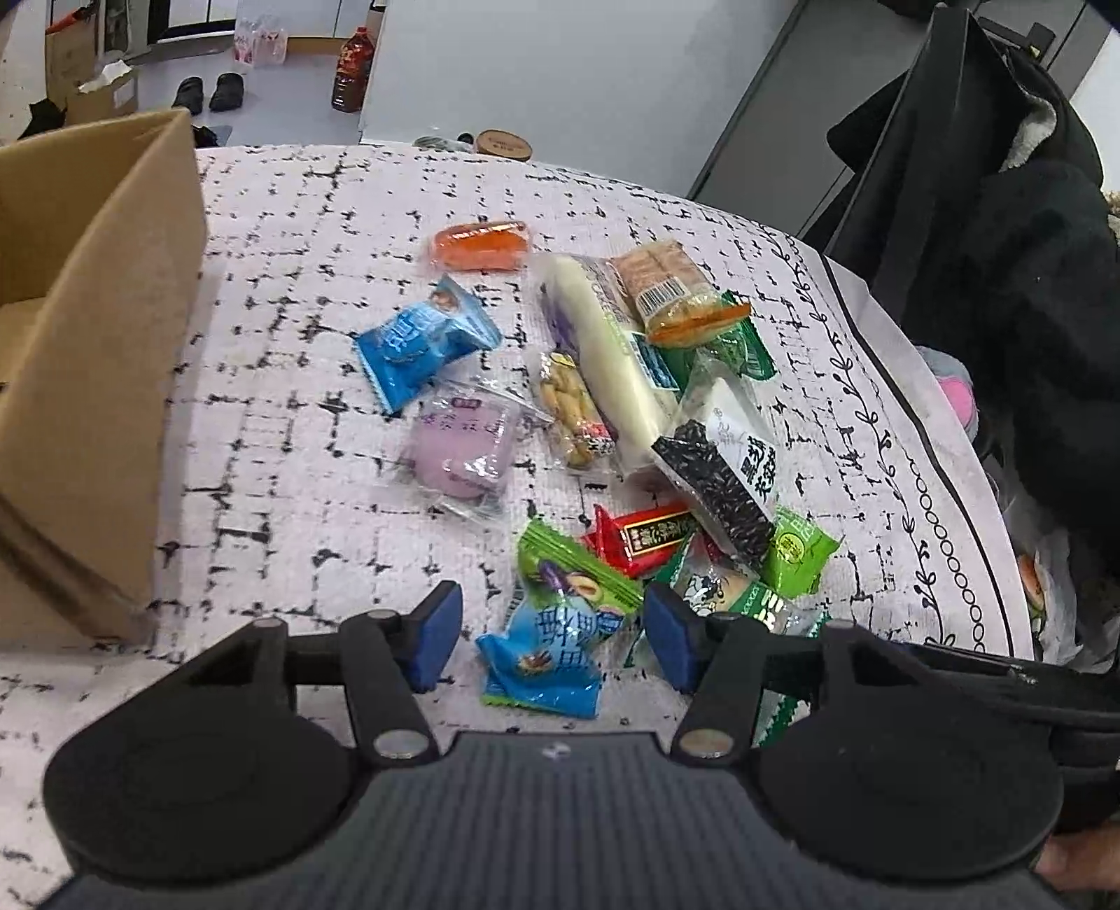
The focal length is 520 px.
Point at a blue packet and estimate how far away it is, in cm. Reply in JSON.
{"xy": [445, 327], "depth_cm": 20.3}
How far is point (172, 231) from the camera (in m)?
0.151
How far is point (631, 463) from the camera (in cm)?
21.1
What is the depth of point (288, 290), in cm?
22.7
